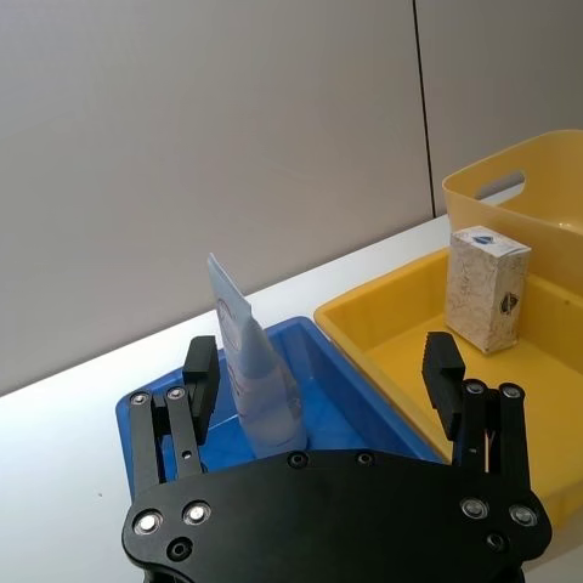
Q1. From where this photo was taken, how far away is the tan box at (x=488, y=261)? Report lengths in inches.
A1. It's about 15.4 in away.

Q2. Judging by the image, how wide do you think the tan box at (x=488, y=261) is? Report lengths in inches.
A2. Probably around 2.6 in.

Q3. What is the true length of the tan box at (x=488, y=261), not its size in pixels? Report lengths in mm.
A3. It's about 104 mm long.

